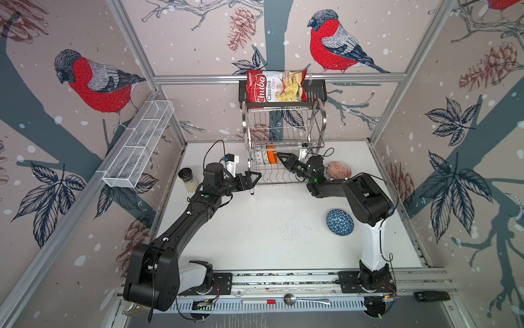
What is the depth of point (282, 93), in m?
0.91
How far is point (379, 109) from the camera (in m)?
1.13
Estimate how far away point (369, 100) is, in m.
1.09
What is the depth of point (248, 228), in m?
0.88
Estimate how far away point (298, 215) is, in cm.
92.9
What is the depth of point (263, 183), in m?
0.99
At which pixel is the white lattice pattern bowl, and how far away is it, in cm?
(265, 156), 100.5 cm
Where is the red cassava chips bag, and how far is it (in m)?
(262, 86), 0.910 m
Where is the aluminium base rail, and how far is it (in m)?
(246, 290), 0.729 m
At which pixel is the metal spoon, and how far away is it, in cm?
(289, 299), 69.0 cm
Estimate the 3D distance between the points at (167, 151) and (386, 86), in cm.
122.9
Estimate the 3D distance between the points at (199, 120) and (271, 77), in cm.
52.5
